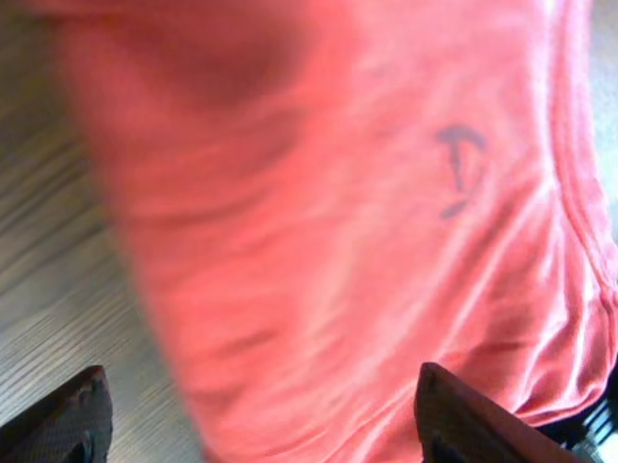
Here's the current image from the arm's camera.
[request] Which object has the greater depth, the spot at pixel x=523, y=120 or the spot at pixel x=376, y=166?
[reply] The spot at pixel x=523, y=120.
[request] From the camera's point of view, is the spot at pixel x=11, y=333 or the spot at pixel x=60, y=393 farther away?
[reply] The spot at pixel x=11, y=333.
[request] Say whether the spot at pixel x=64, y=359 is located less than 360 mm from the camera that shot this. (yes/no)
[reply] Yes.
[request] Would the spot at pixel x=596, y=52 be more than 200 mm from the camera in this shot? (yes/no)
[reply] Yes.
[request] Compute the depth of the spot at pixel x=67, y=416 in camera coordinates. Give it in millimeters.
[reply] About 72 mm.
